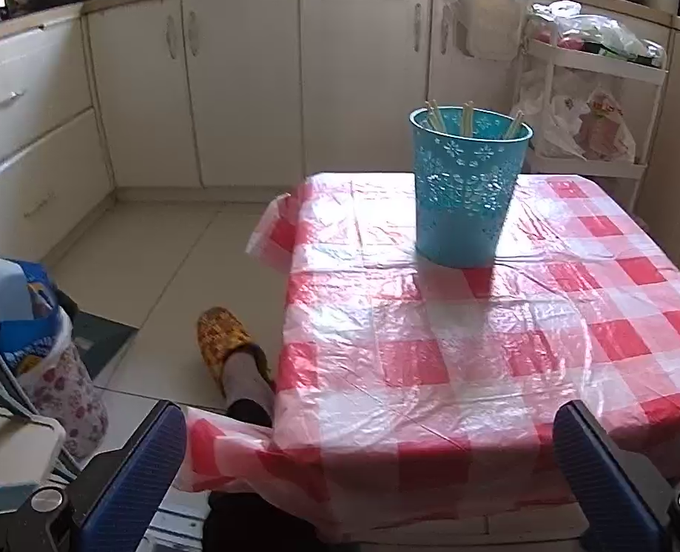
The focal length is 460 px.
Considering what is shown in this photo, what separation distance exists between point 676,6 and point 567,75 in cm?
68.9

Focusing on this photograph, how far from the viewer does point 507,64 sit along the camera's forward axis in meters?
1.142

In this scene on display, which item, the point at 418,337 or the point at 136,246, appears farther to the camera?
the point at 136,246

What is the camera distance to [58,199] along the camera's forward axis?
1.253m

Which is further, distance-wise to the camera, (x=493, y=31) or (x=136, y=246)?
(x=136, y=246)

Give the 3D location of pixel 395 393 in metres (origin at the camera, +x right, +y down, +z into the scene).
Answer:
(0.045, 0.097, 0.366)

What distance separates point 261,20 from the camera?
1.180 m

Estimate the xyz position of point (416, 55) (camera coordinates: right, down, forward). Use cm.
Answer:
(21.2, -63.3, 119.1)

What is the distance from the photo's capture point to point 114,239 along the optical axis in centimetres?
141.4

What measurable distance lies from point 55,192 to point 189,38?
2.104 ft

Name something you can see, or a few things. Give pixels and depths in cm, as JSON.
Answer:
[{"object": "bucket", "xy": [467, 189], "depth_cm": 45.4}, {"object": "desk", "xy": [519, 359], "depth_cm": 39.3}, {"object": "sticks", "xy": [468, 120], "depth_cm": 51.5}]

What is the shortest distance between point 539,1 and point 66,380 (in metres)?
1.396

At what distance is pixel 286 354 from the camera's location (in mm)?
406

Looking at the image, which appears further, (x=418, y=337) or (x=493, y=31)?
(x=493, y=31)

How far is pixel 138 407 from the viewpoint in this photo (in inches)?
34.56

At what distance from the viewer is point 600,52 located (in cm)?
86.6

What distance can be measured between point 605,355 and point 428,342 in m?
0.180

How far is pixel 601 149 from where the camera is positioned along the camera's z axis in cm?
108.2
